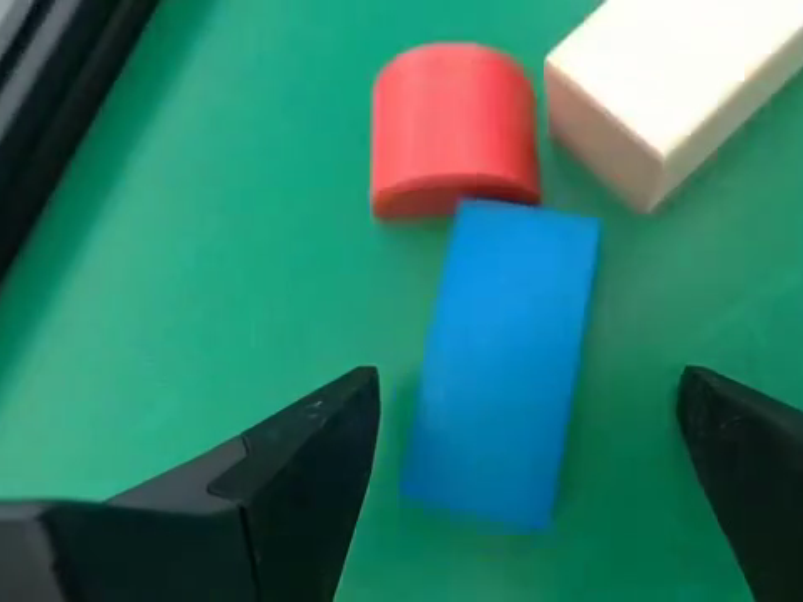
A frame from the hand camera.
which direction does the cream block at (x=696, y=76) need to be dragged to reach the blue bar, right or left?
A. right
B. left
B. left
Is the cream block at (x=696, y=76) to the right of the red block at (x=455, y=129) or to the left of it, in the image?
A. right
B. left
A. right
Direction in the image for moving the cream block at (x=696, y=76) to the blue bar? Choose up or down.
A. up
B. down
B. down
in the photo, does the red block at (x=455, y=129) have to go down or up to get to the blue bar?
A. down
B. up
A. down
